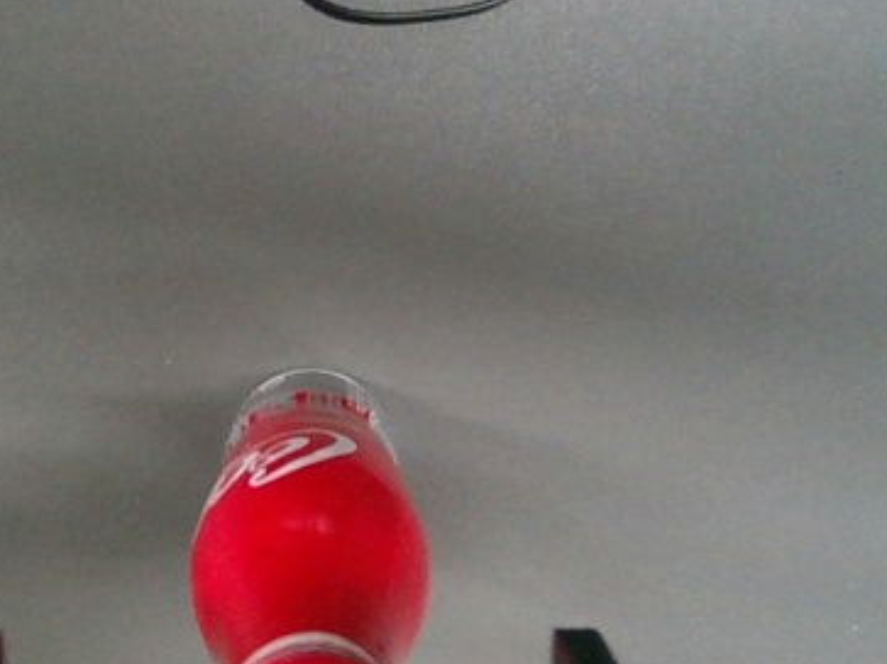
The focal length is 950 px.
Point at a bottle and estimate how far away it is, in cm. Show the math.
Pixel: (311, 555)
Endpoints: (199, 624), (421, 624)
Apparent span = 421 − 199 = 222 px
True span ≈ 4.2 cm
Depth = focal length × true span / apparent span = 950 × 4.2 / 222 = 18.0 cm
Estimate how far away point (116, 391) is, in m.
0.299
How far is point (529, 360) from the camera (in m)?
0.301
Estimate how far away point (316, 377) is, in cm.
30.0
